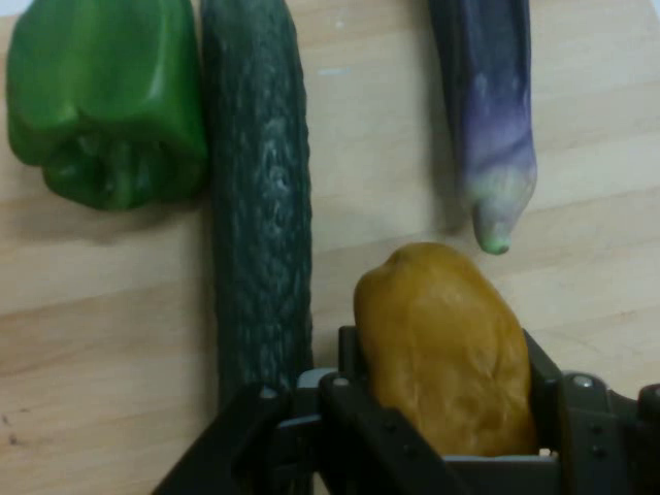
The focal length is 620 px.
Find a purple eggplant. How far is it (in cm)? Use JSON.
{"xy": [482, 35], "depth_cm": 24.6}
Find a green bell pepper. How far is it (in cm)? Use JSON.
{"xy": [104, 74], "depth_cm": 21.3}
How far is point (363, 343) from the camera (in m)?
0.159
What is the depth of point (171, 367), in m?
0.238
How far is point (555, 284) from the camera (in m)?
0.251
